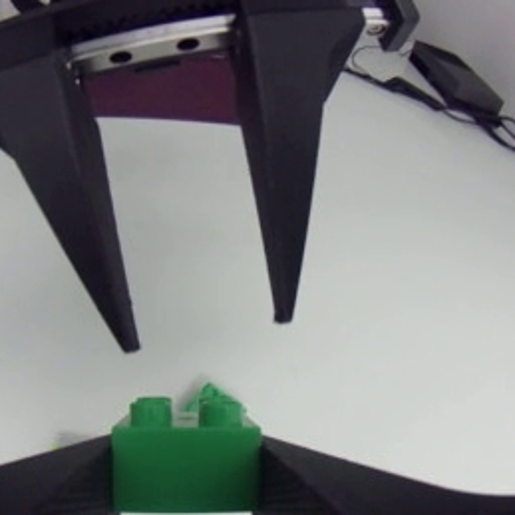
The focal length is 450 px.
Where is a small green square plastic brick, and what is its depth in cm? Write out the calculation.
Location: (185, 454)
Edge pixels: (112, 449), (259, 449)
Span in the image = 259 - 112 = 147 px
Actual span ≈ 3.1 cm
Depth = focal length × actual span / span in the image = 450 × 3.1 / 147 = 9.5 cm
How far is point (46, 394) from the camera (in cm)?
29.0
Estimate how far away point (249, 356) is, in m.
0.323
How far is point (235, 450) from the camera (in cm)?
9.1
